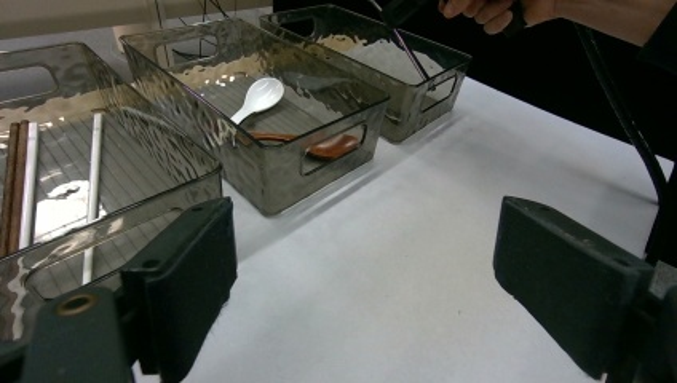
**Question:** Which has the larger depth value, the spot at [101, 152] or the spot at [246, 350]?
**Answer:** The spot at [101, 152]

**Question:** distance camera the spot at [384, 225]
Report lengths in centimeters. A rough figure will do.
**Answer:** 32 centimeters

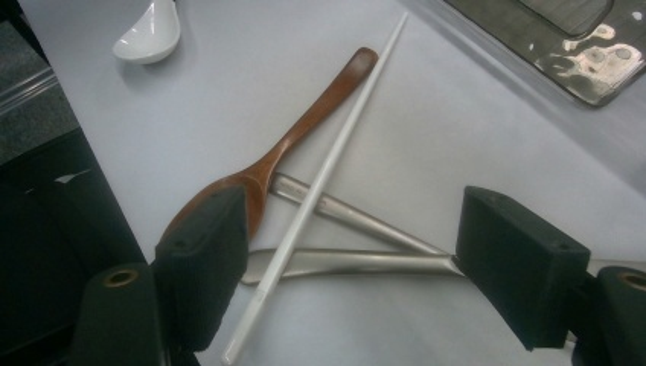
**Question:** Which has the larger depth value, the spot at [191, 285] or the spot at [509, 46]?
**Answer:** The spot at [509, 46]

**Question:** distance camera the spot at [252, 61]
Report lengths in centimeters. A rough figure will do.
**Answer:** 23 centimeters

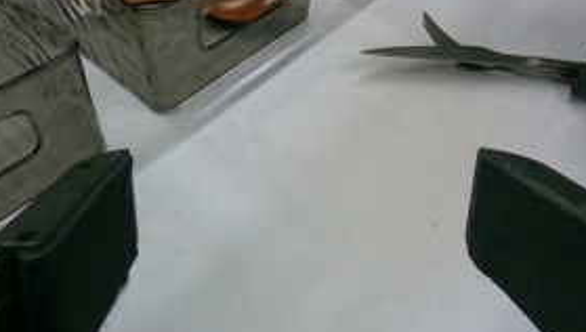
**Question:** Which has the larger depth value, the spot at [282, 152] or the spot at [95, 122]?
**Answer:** The spot at [282, 152]

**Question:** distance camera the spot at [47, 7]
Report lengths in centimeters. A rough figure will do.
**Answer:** 30 centimeters

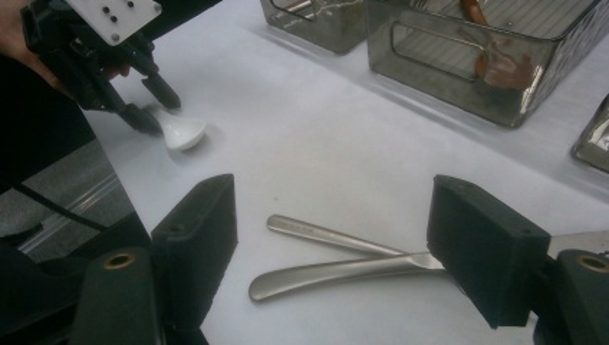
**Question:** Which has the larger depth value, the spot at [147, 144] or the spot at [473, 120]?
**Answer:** The spot at [147, 144]

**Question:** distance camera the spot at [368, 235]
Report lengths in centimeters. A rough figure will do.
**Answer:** 22 centimeters

